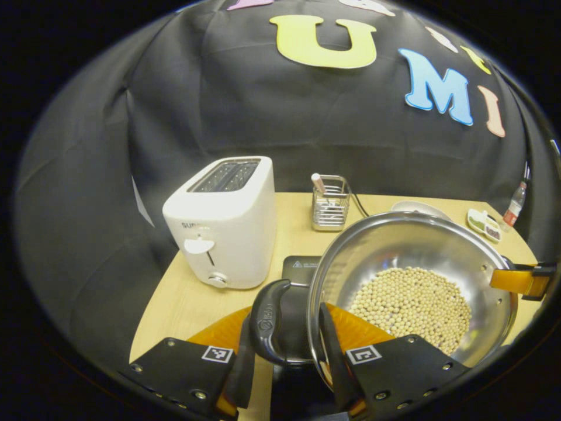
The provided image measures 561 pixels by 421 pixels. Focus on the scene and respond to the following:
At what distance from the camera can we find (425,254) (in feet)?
0.68

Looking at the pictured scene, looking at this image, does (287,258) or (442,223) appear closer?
(442,223)

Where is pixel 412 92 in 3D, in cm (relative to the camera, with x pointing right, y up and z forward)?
(42.6, 45.6, 37.8)

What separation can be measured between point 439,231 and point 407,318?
0.15 metres

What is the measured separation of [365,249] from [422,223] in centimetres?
9.6

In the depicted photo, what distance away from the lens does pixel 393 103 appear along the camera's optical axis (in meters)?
0.42

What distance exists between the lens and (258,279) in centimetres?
27.8

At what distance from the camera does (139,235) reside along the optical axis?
21.61 inches

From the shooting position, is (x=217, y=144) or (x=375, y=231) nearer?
(x=375, y=231)

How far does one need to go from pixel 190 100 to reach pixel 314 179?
49.0 cm

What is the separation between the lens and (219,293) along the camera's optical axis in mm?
277

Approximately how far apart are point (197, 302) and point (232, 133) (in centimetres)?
50.8

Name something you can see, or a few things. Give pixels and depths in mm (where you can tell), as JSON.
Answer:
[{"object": "induction cooktop", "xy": [301, 269], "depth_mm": 270}, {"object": "pot", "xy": [412, 280], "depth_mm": 190}, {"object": "wire holder", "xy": [330, 204]}, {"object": "toaster", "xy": [225, 219], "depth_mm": 193}]

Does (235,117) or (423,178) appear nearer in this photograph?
(235,117)

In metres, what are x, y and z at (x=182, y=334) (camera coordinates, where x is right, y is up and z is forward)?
(-0.156, -0.215, 0.196)

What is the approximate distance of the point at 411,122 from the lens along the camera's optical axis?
0.44 m

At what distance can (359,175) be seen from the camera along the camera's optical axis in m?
0.58

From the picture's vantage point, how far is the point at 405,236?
21.2 centimetres
